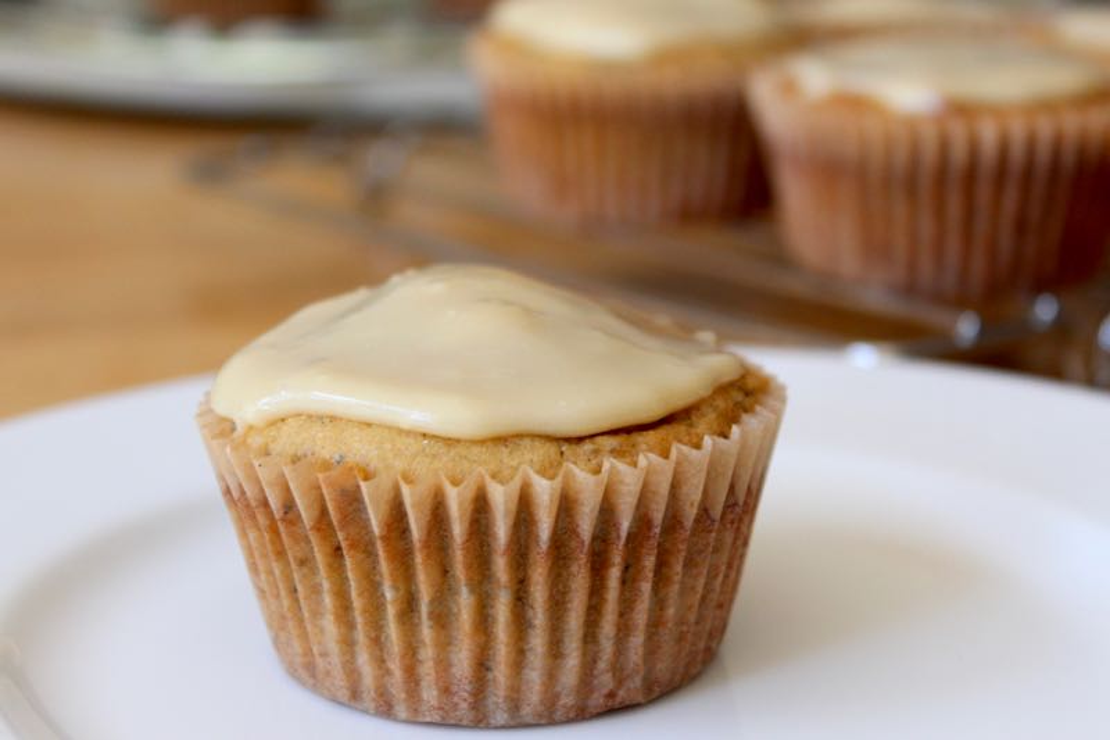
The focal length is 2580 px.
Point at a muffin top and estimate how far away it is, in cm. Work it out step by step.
Pixel: (469, 361)
Edges: (228, 361), (740, 361)
Apparent size = 740 − 228 = 512 px
Actual size ≈ 6.1 cm
Distance = focal length × actual size ÷ apparent size = 2580 × 6.1 ÷ 512 = 30.7 cm
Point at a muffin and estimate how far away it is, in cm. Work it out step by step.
Pixel: (490, 499)
Edges: (215, 469), (752, 519)
Apparent size = √((752 − 215)² + (519 − 469)²) = 539 px
Actual size ≈ 6.4 cm
Distance = focal length × actual size ÷ apparent size = 2580 × 6.4 ÷ 539 = 30.6 cm
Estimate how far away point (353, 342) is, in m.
0.310
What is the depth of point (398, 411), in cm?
29.7
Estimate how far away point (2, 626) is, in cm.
32.1
